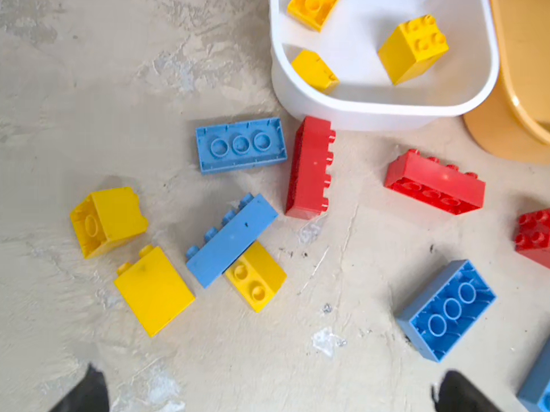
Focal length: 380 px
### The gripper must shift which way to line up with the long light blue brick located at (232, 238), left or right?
The long light blue brick located at (232, 238)? left.

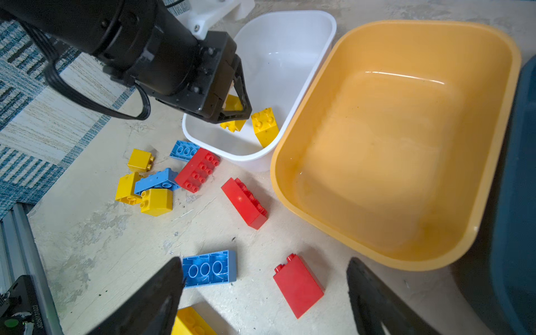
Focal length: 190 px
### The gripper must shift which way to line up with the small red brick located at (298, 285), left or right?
The small red brick located at (298, 285)? right.

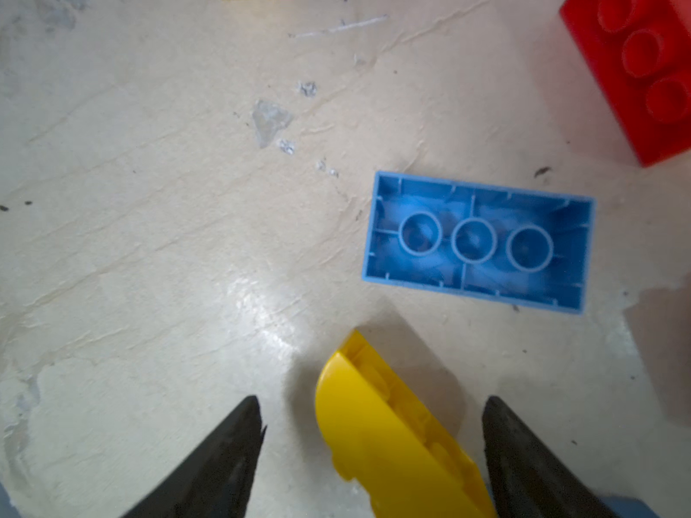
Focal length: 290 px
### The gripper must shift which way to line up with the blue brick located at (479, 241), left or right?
The blue brick located at (479, 241)? right.

